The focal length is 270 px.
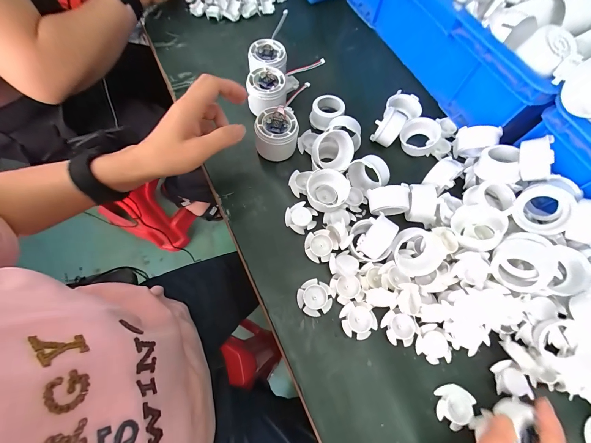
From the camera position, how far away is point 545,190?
31.8cm

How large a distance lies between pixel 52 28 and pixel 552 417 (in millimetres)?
873

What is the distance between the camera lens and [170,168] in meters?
0.28

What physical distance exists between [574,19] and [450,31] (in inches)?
6.27

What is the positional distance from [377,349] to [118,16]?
2.132 ft

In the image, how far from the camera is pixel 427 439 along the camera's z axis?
0.921 ft

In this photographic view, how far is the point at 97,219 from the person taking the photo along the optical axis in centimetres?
93.2

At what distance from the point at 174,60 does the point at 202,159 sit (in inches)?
13.75

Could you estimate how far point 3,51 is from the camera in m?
0.37

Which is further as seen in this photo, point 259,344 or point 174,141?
point 259,344

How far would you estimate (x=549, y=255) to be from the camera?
0.30 metres

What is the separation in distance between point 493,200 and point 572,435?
27.6cm

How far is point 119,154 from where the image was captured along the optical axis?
0.28m

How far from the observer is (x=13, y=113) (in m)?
0.51

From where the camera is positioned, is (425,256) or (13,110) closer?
(425,256)

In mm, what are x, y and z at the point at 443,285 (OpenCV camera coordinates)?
(170, 73, 312)

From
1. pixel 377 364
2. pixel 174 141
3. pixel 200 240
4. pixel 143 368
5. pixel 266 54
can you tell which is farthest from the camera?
pixel 200 240

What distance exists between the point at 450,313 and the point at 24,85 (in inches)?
25.53

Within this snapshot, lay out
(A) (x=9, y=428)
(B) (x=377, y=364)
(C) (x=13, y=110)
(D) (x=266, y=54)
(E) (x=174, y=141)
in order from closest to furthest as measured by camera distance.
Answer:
(A) (x=9, y=428) < (E) (x=174, y=141) < (B) (x=377, y=364) < (D) (x=266, y=54) < (C) (x=13, y=110)

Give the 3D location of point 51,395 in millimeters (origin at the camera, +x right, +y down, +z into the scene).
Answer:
(-139, 99, 154)

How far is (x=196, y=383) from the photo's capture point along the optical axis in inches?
14.15

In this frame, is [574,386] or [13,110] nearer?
[574,386]

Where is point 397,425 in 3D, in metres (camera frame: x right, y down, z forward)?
(0.107, 0.214, 0.285)
